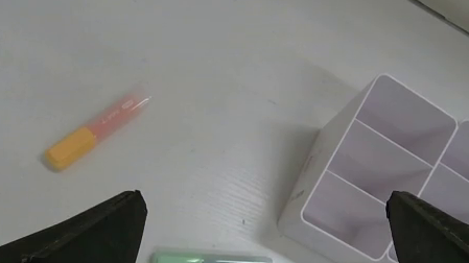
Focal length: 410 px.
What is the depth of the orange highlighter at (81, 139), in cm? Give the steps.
Physical size ≈ 11.4 cm
Opposite edges: (47, 165), (142, 95)
Size in pixels = √((142 - 47)² + (165 - 95)²) = 118 px
Distance from the camera = focal length · physical size / size in pixels = 410 · 11.4 / 118 = 39.6 cm
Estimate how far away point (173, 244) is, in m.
0.399
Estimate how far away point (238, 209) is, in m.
0.432
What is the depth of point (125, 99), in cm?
42.5
